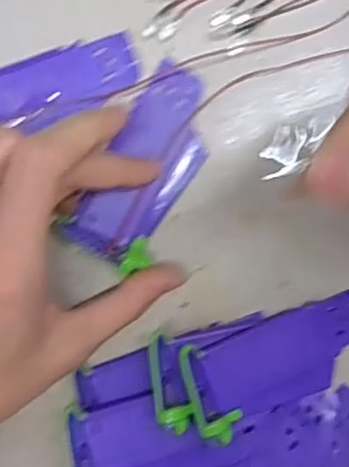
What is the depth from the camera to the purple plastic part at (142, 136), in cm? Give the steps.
Edges: (197, 75), (94, 254)
Physical size across the view ≈ 9.0 cm
Size in pixels = sqrt((197 - 94)^2 + (254 - 75)^2) = 207 px
Focal length ≈ 640 px
Distance from the camera = focal length * physical size / size in pixels = 640 * 9.0 / 207 = 27.8 cm
